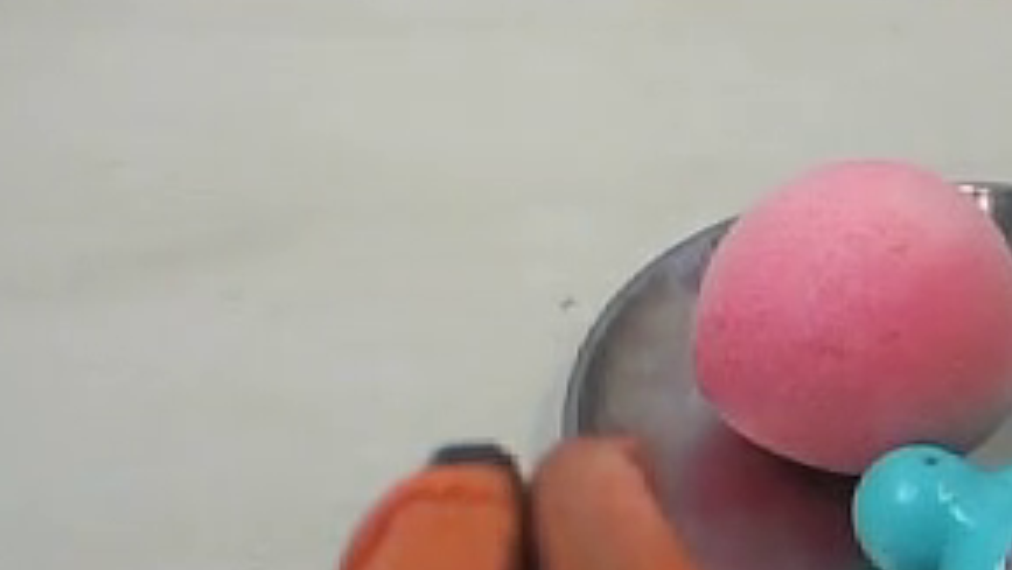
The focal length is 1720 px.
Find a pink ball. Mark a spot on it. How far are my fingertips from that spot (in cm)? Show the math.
Where the fingertips would meet: pixel (539, 566), depth ≈ 12.0 cm
Pink ball: pixel (859, 323), depth ≈ 40.3 cm
Ahead = object depth - fingertip depth = 40.3 - 12.0 = 28.3 cm
Right of the fingertips ≈ 7.9 cm
Down from the fingertips ≈ 1.9 cm
Distance = √(ahead² + right² + down²) = √(28.3² + 7.9² + 1.9²) = 29.4 cm
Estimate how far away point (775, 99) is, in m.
0.630
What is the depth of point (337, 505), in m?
0.419
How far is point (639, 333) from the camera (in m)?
0.473
